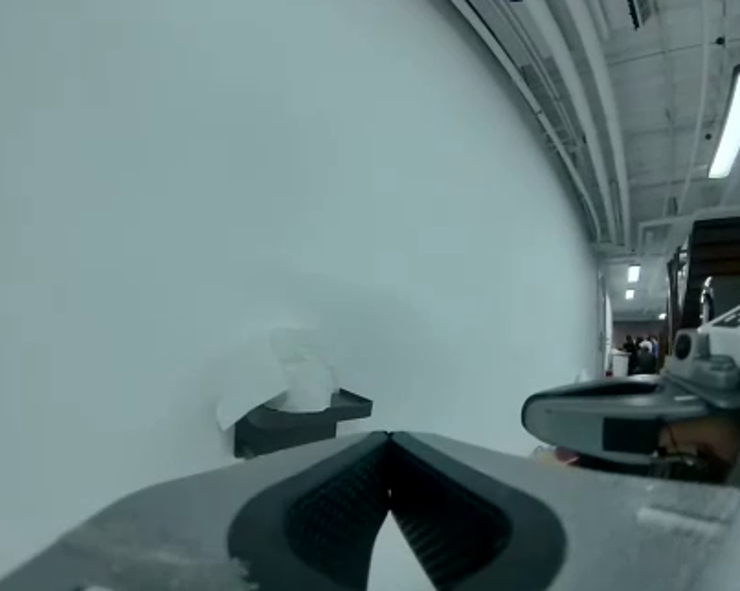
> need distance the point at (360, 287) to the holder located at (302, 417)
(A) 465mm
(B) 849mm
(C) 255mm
(C)
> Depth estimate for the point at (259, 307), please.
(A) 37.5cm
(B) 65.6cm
(A)
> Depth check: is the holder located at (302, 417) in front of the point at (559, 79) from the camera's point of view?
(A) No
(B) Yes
(B)
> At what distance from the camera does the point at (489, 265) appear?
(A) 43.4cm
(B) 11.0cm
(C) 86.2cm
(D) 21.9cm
(C)
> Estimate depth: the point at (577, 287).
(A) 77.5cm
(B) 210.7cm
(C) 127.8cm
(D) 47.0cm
(B)
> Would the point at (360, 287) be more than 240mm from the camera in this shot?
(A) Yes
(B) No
(A)
